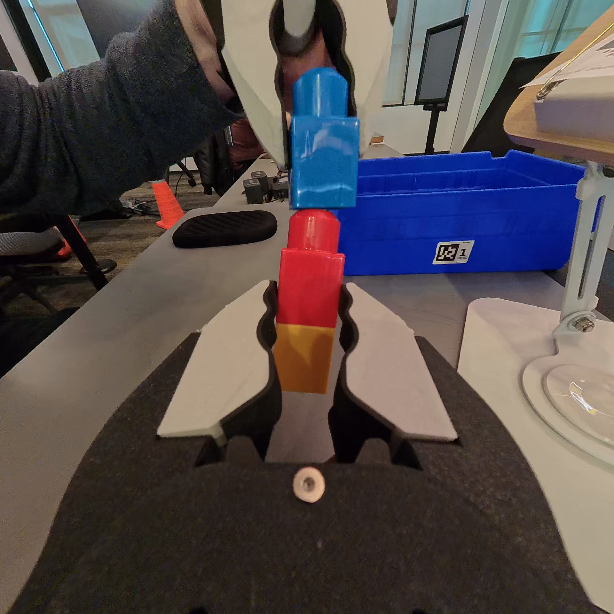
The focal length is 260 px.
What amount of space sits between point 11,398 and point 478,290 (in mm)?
466

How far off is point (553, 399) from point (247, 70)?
0.268 metres

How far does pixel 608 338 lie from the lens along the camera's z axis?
22.3 centimetres

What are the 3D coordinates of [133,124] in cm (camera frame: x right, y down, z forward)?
(-16.9, -17.7, 25.1)

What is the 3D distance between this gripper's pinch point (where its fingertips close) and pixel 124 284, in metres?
0.337

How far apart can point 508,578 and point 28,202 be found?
43.5cm

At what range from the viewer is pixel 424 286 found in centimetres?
31.0

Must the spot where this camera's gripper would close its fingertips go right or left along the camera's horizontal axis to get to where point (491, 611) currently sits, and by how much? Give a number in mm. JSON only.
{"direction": "right", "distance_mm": 25}

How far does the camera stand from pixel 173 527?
0.043 meters

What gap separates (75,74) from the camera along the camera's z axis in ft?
0.783

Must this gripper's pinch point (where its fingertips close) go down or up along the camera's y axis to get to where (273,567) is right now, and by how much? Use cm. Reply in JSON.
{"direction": "down", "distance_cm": 5.1}

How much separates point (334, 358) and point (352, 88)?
187 millimetres

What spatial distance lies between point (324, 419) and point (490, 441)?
0.460 feet

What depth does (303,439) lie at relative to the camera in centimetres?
17.8

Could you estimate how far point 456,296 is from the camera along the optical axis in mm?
290

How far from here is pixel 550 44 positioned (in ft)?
11.834

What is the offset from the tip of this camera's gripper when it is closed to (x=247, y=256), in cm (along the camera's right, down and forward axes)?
(-9.3, -6.8, 26.0)

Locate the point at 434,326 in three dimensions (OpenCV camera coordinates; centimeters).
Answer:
(12.6, 2.0, 25.5)

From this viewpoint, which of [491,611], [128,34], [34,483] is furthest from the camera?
[128,34]

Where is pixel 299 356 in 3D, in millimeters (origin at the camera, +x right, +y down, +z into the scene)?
(-4, 26, 136)

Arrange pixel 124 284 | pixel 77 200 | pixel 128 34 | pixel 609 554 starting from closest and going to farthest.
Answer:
pixel 609 554 < pixel 128 34 < pixel 77 200 < pixel 124 284

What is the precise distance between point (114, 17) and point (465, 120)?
4725 millimetres

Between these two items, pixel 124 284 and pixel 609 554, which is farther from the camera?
pixel 124 284

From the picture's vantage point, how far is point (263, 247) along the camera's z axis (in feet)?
1.404

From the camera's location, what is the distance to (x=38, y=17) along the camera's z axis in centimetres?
357.0

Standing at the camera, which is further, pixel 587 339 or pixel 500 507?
pixel 587 339

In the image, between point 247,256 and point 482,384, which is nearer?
point 482,384
